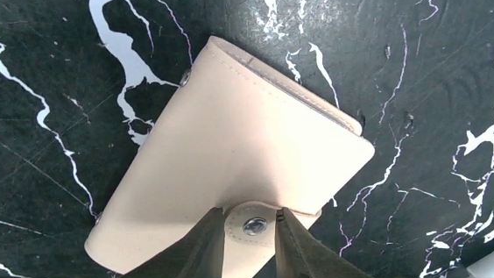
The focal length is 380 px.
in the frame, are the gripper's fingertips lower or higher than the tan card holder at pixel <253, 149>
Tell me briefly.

In the frame, the gripper's fingertips appear lower than the tan card holder at pixel <253, 149>.

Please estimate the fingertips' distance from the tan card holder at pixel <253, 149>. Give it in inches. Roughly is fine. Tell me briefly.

The fingertips are 1in from the tan card holder at pixel <253, 149>.

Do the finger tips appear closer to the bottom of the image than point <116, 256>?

No.

